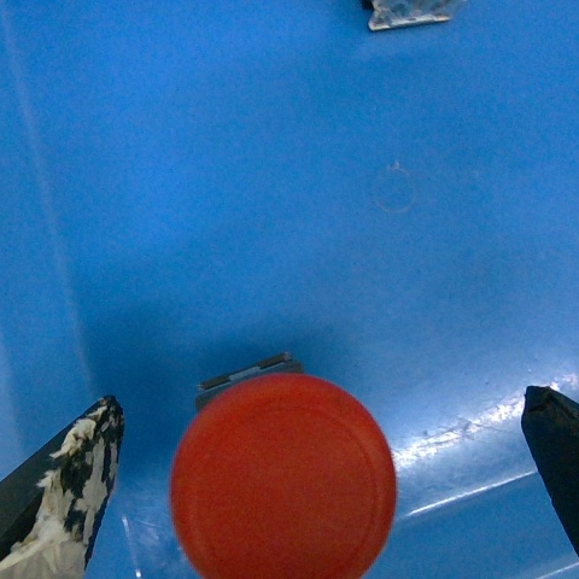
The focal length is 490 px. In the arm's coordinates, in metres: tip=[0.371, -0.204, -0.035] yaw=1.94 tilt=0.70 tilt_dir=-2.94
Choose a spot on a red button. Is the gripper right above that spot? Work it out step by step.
Red button: at (284, 477)
Where the gripper would land: (331, 414)
Gap right in the image ≈ -0.013 m
Gap up in the image ≈ -0.008 m
Image right, in the arm's axes = (cos(yaw), sin(yaw)) = (cos(1.94), sin(1.94)) = (-0.361, 0.933)
Image up, in the arm's axes = (-sin(yaw), cos(yaw)) = (-0.933, -0.361)
Move = gap right × image right + gap up × image up = -0.013 × (-0.361, 0.933) + (-0.008) × (-0.933, -0.361) = (0.012, -0.009) m
New position = tip + move = (0.371, -0.204) + (0.012, -0.009) = (0.383, -0.213) m
Length of the move = √(0.012² + (-0.009)²) = 0.015 m
Lined up (within 0.02 m)? 0.015 < 0.02, so yes
